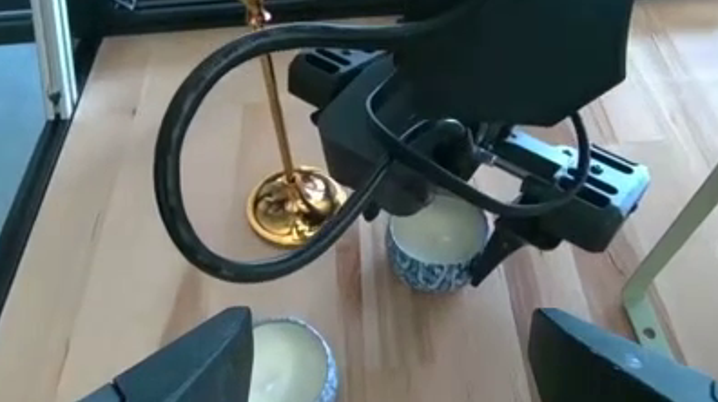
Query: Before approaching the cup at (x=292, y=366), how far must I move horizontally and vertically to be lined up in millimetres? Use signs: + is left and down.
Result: [39, 116]
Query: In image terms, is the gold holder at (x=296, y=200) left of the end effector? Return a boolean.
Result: True
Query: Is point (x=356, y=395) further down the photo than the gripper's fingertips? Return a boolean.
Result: True
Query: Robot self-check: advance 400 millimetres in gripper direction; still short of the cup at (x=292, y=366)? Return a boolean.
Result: False
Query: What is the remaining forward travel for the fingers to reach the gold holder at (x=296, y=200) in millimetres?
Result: 272
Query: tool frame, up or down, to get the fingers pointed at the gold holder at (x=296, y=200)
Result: down
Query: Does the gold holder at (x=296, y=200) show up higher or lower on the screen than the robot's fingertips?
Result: Higher
